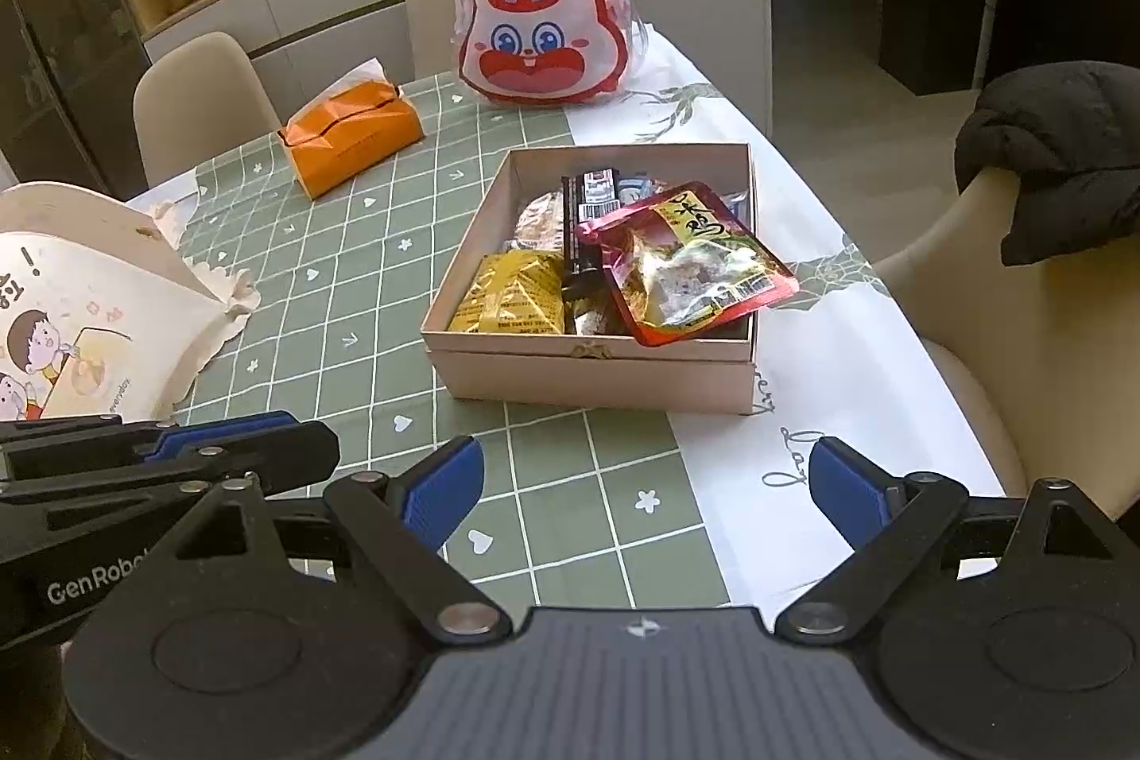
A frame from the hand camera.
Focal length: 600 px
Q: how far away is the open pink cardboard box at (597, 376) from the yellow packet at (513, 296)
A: approx. 2.9 in
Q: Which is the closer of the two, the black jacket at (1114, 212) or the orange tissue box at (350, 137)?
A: the black jacket
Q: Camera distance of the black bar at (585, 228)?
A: approx. 15.5 in
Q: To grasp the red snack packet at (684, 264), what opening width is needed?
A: approx. 3.7 in
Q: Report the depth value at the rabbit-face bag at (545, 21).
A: approx. 22.8 in
